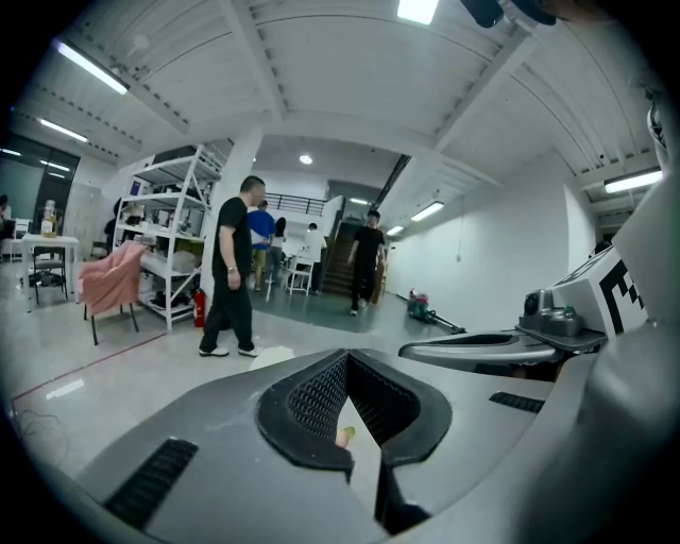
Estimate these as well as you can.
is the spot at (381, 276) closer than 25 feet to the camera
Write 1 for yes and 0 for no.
1
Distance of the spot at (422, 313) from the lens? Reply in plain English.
The camera is 8.9 feet from the spot at (422, 313).
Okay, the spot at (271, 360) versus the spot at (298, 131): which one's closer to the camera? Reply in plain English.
The spot at (271, 360) is closest.
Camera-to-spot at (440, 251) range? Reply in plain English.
Its depth is about 10.6 feet.
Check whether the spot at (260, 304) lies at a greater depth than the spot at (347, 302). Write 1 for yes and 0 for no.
0
